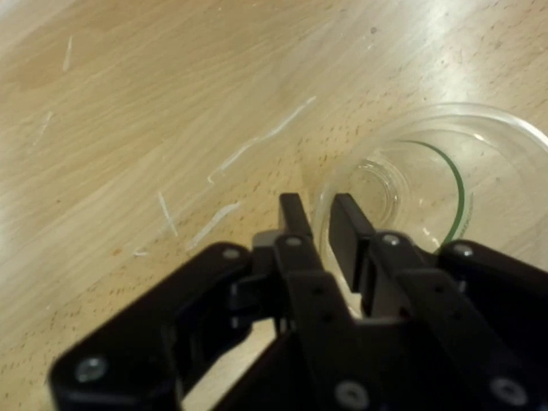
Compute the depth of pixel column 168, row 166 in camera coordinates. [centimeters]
23.7 cm
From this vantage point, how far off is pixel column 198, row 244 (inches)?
9.7 in
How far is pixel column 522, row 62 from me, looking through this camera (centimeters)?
24.9 cm
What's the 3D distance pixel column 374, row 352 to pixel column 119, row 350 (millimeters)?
53 mm
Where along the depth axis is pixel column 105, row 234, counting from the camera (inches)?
9.4 in
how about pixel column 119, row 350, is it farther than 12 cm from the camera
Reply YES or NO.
NO
